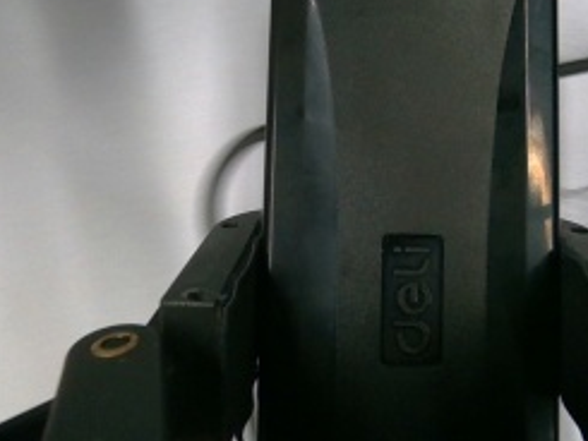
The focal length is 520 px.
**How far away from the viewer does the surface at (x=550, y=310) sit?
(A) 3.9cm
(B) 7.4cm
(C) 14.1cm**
(B) 7.4cm

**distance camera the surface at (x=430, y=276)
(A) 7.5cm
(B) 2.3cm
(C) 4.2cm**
(A) 7.5cm

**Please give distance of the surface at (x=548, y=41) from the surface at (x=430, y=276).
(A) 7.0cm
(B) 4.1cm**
(B) 4.1cm

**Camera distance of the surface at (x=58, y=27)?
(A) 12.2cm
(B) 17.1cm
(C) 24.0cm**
(A) 12.2cm

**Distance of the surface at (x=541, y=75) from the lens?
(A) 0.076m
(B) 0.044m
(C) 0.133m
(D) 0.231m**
(A) 0.076m

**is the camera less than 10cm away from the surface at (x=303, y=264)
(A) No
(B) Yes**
(B) Yes

